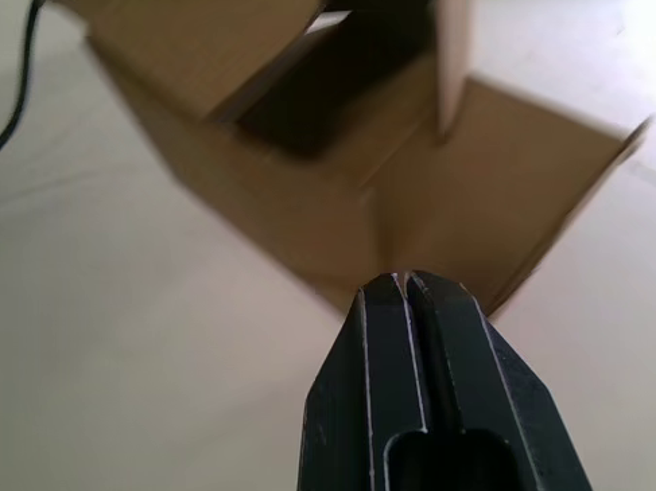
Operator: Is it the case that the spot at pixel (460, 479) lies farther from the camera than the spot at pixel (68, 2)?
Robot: no
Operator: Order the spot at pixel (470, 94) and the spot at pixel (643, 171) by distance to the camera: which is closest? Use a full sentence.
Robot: The spot at pixel (470, 94) and the spot at pixel (643, 171) differ in depth, and the closer of them is the spot at pixel (470, 94).
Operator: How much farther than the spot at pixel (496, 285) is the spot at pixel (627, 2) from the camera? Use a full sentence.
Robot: Behind the spot at pixel (496, 285), at a greater camera distance, sits the spot at pixel (627, 2), by 27.5 centimetres.
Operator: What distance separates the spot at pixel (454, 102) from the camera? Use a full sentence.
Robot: The picture puts the spot at pixel (454, 102) at a depth of 16.2 centimetres.
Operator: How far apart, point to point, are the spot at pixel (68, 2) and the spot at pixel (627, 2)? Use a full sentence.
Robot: The spot at pixel (68, 2) and the spot at pixel (627, 2) are 41.6 centimetres apart.
